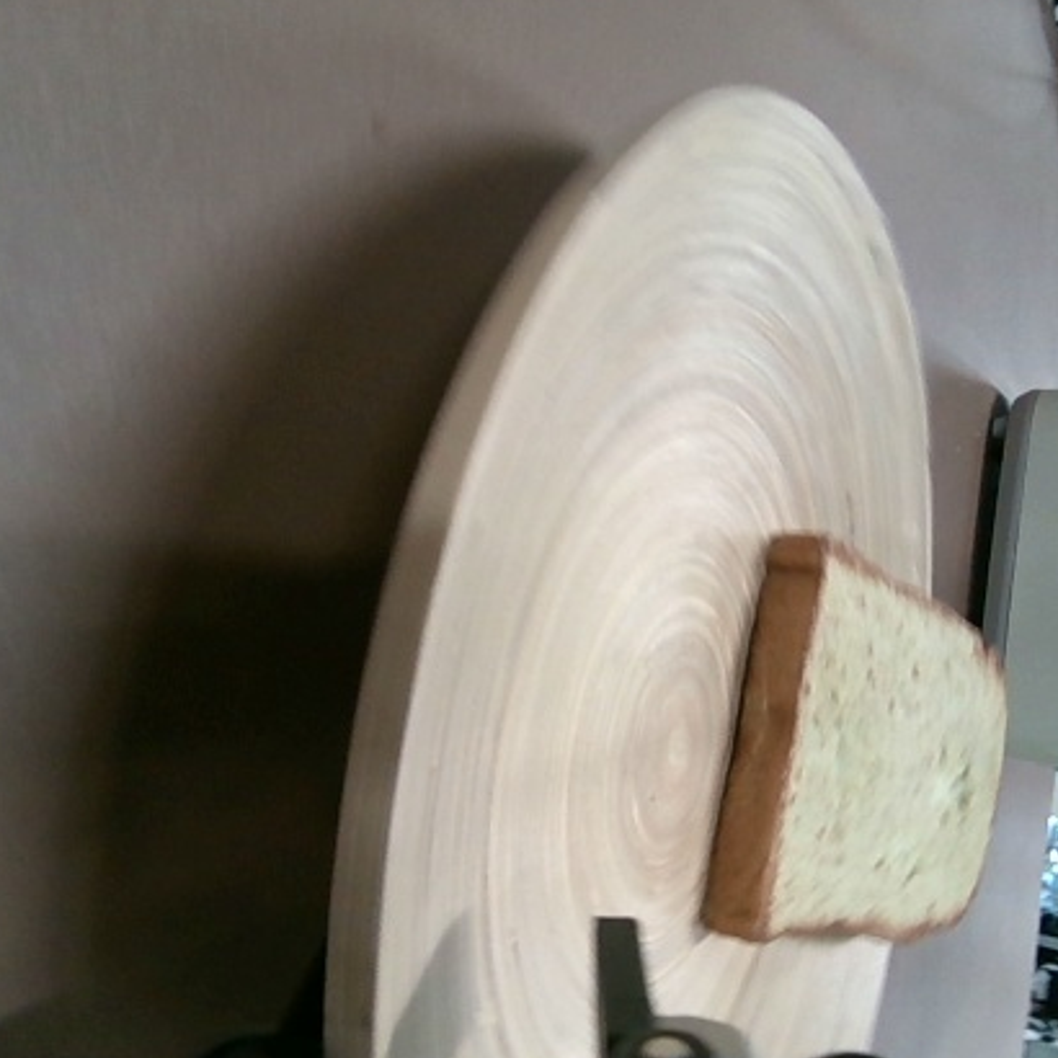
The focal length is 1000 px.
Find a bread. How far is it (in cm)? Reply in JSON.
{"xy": [868, 739], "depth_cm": 31.1}
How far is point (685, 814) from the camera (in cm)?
25.0
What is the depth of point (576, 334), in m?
0.16
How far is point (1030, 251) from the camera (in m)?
0.71
